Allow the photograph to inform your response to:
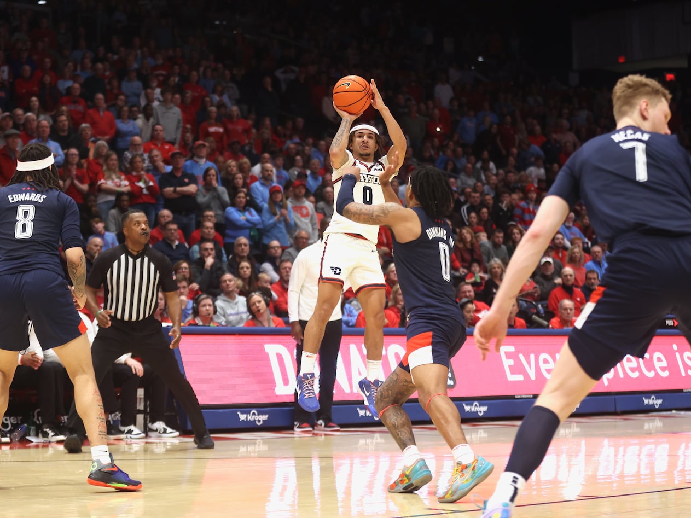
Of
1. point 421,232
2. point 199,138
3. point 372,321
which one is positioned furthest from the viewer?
point 199,138

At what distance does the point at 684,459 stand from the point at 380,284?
10.0 ft

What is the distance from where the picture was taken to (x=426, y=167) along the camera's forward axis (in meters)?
6.21

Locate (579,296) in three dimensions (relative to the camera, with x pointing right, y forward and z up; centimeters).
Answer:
(388, 1544, -62)

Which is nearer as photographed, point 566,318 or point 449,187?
point 449,187

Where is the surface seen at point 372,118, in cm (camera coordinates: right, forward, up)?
(60, 2107, 316)

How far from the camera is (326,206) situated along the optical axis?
16.0 metres

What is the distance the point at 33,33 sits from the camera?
1706 centimetres

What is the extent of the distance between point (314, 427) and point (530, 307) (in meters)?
5.35

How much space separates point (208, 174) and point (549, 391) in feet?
36.9

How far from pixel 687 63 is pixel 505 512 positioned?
26.2 metres

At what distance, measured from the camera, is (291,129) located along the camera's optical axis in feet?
61.5

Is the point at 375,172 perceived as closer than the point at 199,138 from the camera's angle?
Yes

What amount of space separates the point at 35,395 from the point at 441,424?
5991 mm

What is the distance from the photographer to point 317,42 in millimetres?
22528

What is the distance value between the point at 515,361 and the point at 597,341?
349 inches

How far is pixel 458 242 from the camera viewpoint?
16.1 m

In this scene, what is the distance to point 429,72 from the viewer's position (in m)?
24.0

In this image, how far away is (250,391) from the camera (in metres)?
10.7

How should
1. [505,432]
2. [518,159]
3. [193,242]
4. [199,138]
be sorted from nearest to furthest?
[505,432] → [193,242] → [199,138] → [518,159]

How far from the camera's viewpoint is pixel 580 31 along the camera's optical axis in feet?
91.7

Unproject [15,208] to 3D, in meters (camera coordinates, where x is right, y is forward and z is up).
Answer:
(-2.24, 6.43, 0.34)

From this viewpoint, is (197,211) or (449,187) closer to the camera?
(449,187)
